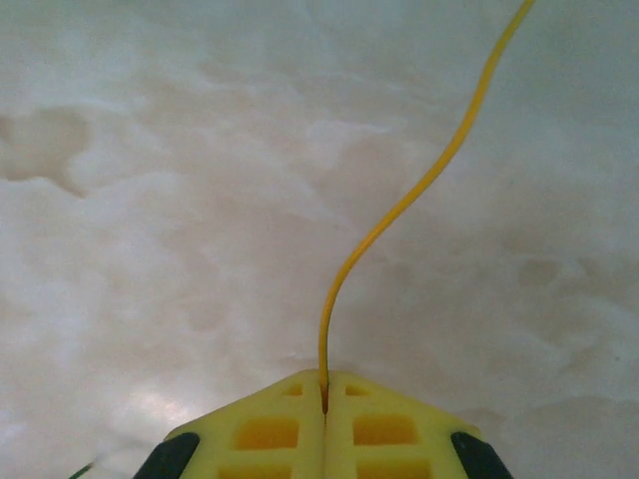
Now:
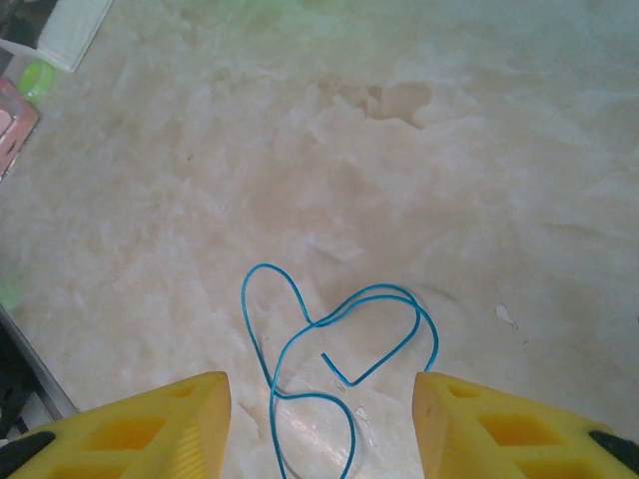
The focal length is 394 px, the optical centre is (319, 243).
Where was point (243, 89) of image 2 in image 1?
out of view
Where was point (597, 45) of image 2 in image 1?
[323, 40]
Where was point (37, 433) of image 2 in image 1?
on the gripper
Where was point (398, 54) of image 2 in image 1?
[29, 52]
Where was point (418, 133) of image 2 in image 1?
[79, 204]
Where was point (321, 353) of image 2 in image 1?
out of view
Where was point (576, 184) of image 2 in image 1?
[319, 287]
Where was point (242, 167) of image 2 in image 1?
out of view
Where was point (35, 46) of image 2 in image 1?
out of view
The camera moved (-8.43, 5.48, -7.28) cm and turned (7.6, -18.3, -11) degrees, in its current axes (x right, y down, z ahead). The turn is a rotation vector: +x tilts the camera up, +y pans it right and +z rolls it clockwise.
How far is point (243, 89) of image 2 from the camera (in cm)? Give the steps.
Match in image 1: out of view, so can't triangulate
Estimated depth ≈ 28.2 cm
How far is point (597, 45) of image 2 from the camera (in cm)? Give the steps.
Match in image 1: (323, 40)
Lens distortion: small
Without the rotation = (323, 40) rotated by (-7.6, 18.3, 11) degrees = (484, 107)
Shift in x = 484 - 597 = -113 px
Pixels from centre = 484 - 319 = 165 px
Depth = (focal length · move right - pixels from centre · move ahead) / shift = (394 · (-8.43) - 165 · (-7.28)) / (-113) = (-3321.42 - (-1201.2)) / (-113) = -2120.22 / (-113) = 18.8 cm
